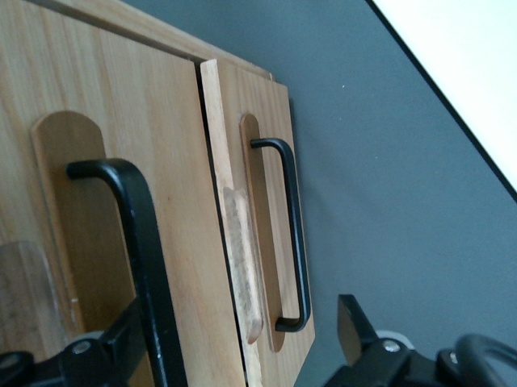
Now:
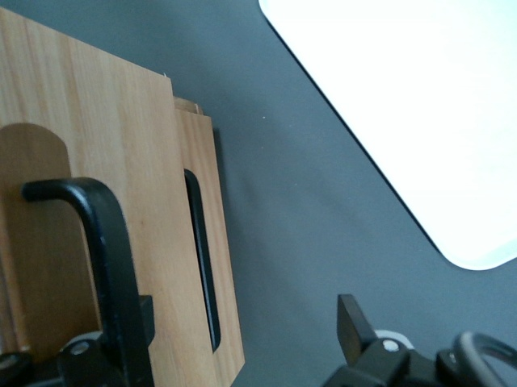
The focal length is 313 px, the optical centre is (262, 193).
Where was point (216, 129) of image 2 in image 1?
[292, 99]
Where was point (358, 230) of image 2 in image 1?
[444, 207]
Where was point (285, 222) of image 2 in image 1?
[362, 197]
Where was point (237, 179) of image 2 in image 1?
[311, 152]
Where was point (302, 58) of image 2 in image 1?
[391, 19]
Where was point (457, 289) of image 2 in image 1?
out of view
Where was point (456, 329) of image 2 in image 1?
out of view
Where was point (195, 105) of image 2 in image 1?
[270, 74]
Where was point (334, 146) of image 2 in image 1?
[421, 116]
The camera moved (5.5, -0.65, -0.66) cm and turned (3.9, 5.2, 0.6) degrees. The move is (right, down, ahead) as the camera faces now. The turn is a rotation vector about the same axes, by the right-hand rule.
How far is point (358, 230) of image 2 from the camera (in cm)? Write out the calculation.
Same point in image 1: (444, 207)
Lens distortion: small
Corrected for the turn = (444, 207) rotated by (-3.9, -5.2, -0.6) degrees = (409, 226)
Parallax in x = 409 - 358 = 51 px
Pixels from centre = 409 - 262 = 147 px
Depth = (focal length * move right - pixels from centre * move ahead) / parallax = (313 * 5.5 - 147 * (-0.66)) / 51 = (1721.5 - (-97.02)) / 51 = 1818.52 / 51 = 35.7 cm
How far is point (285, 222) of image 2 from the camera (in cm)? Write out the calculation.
Same point in image 1: (362, 197)
Lens distortion: small
Corrected for the turn = (362, 197) rotated by (-3.9, -5.2, -0.6) degrees = (332, 217)
Parallax in x = 332 - 285 = 47 px
Pixels from centre = 332 - 262 = 70 px
Depth = (focal length * move right - pixels from centre * move ahead) / parallax = (313 * 5.5 - 70 * (-0.66)) / 47 = (1721.5 - (-46.2)) / 47 = 1767.7 / 47 = 37.6 cm
